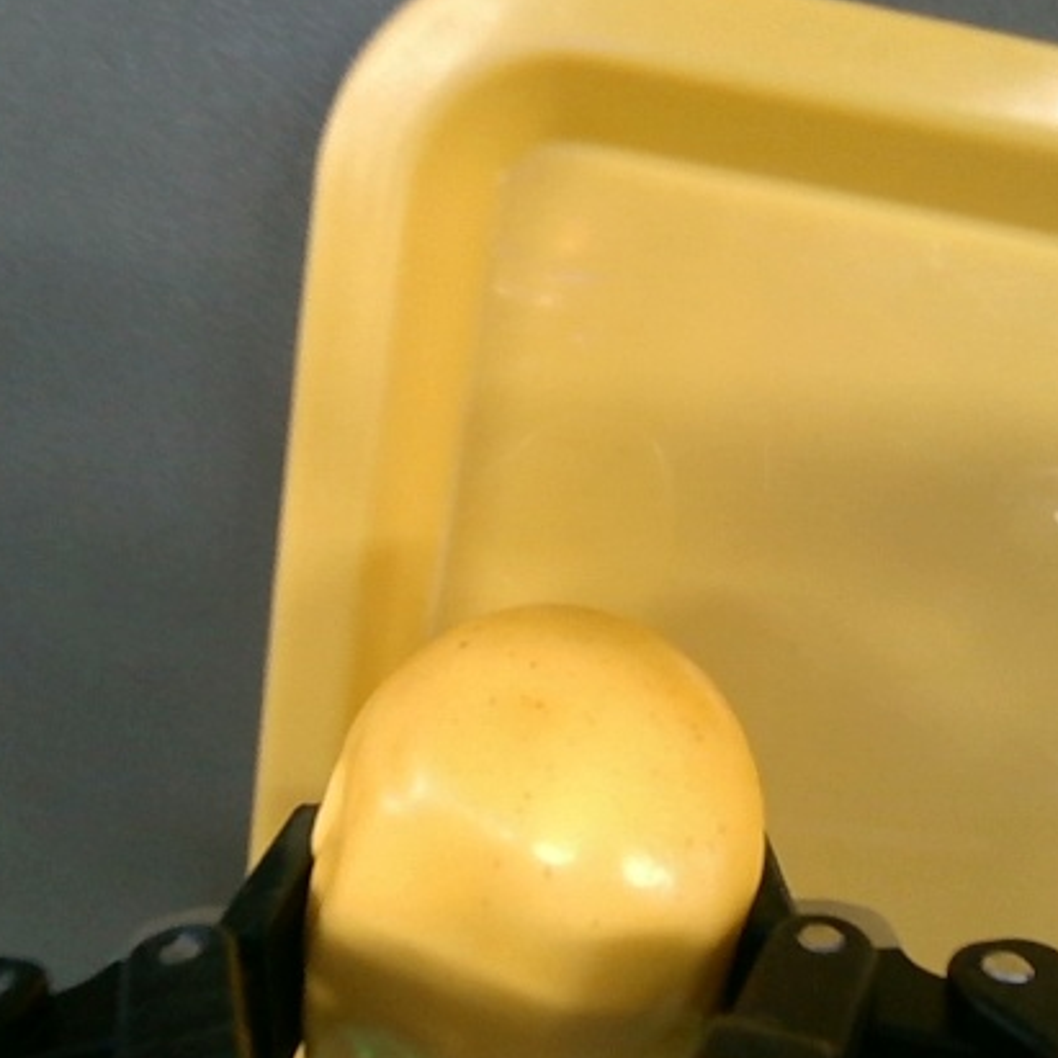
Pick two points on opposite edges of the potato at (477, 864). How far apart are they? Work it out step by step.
Actual size ≈ 5.8 cm
Edges: (315, 864), (763, 864)
Size in pixels = 763 - 315 = 448 px
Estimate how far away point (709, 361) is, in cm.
18.3
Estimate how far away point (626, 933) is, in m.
0.113
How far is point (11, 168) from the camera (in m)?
0.178
